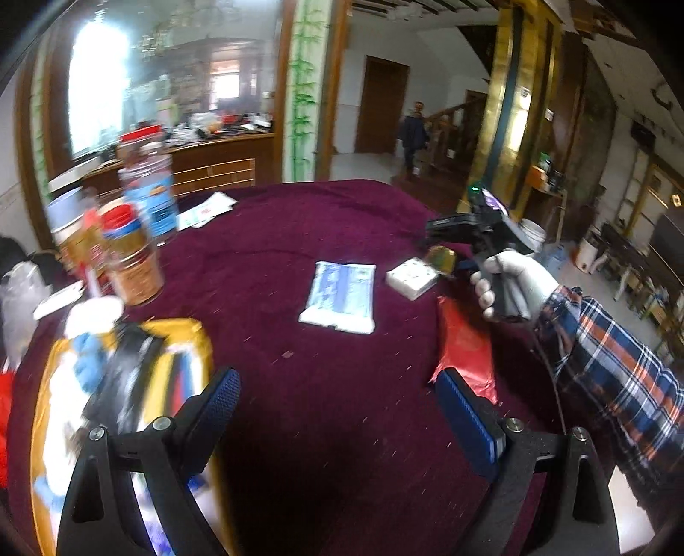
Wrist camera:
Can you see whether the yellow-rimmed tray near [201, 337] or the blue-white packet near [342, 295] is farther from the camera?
blue-white packet

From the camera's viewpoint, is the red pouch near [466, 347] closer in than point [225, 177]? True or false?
true

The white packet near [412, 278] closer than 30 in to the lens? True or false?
true

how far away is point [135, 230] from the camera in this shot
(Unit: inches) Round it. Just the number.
10

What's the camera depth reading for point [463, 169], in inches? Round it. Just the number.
112

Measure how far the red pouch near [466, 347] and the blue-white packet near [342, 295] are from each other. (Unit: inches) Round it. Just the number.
7

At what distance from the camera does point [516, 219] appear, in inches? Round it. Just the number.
76

